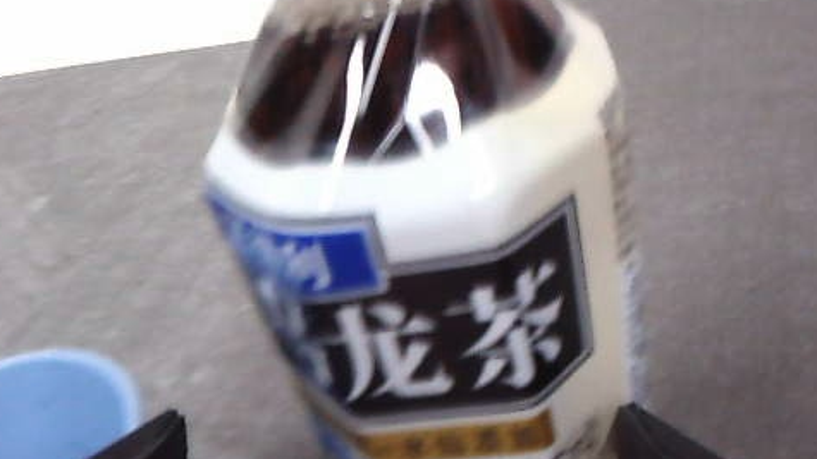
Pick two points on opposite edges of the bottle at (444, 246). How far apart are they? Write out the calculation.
Physical size ≈ 5.4 cm
Opposite edges: (239, 258), (631, 236)
Apparent size = √((631 − 239)² + (258 − 236)²) = 393 px
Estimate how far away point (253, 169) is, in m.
0.100
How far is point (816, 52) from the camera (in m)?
0.408
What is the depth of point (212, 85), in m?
0.592
